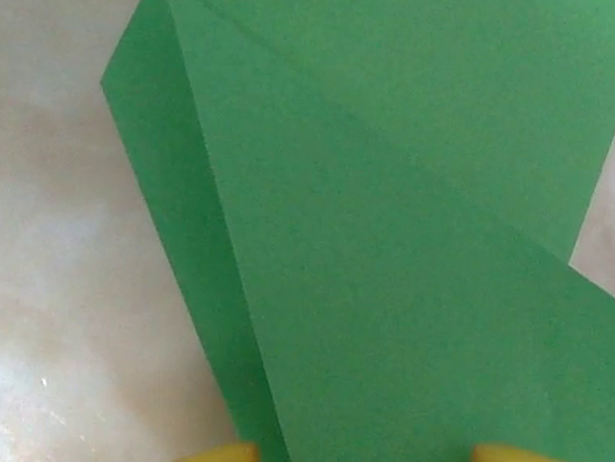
> depth of the point at (595, 135)
Give it in cm. Format: JSON
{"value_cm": 13.1}
> how far apart the point at (282, 305) and the point at (119, 445)
Give it in cm. Format: JSON
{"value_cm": 4.1}
> More than 20 cm between the camera and the point at (119, 445)? Format: JSON
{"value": false}
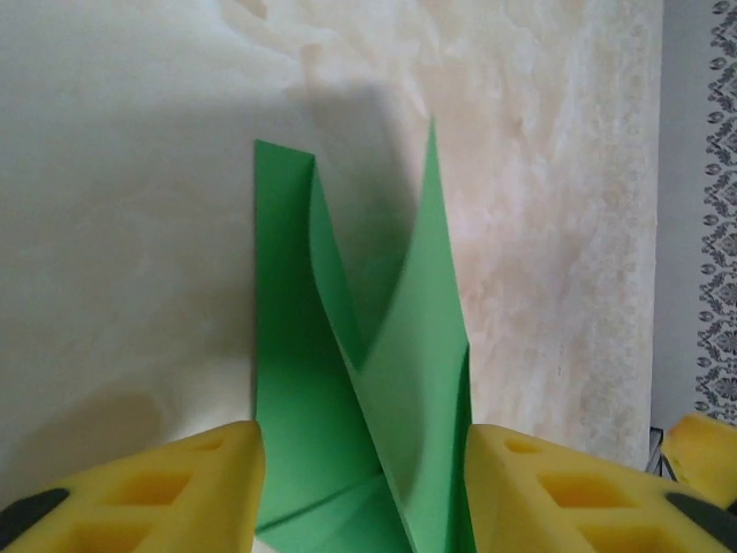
> depth of the point at (620, 52)
Give it in cm. Format: JSON
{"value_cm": 35.7}
> how far apart the point at (473, 172) and the point at (40, 447)
Give it in cm. Format: JSON
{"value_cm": 16.9}
> More than 7 cm between the camera and the point at (327, 406)? Format: JSON
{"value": true}
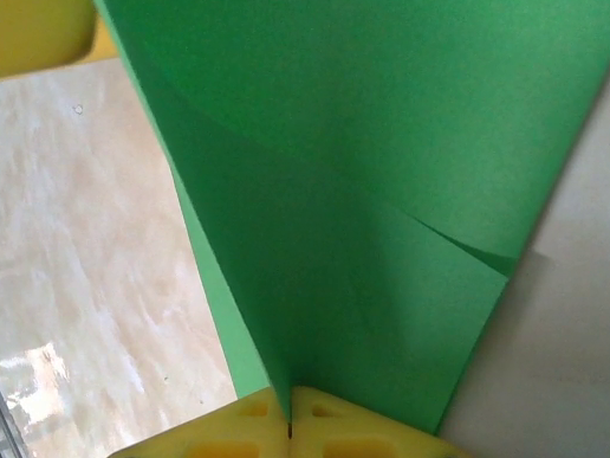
> depth of the point at (95, 82)
Give it in cm. Format: JSON
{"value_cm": 14.4}
> how far apart the point at (95, 82) and the point at (4, 161)
Give it in cm. Format: JSON
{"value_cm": 10.0}
> More than 6.5 cm between the camera and the point at (156, 305)? Format: JSON
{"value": true}
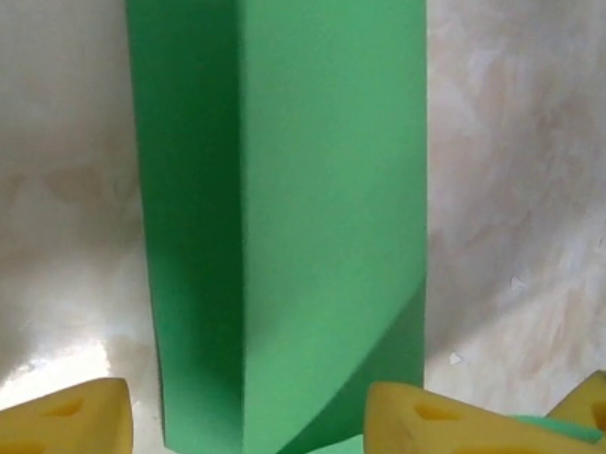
> depth of the point at (149, 315)
Give it in cm. Format: JSON
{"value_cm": 11.7}
> how far apart the point at (32, 173) and the point at (524, 250)
Give it in cm. Format: JSON
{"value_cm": 21.9}
> More than 4.5 cm between the camera and the point at (234, 366)? Format: JSON
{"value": true}
